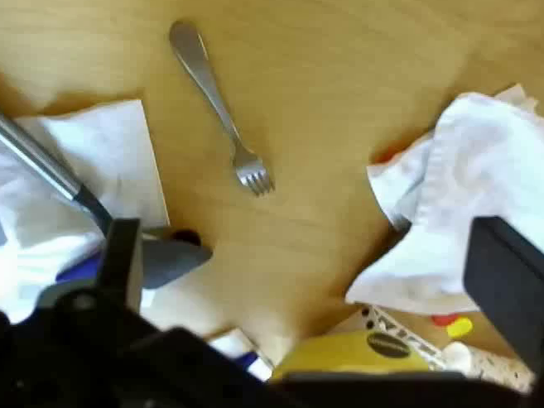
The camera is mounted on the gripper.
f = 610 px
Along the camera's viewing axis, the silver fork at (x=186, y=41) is 51 cm out.
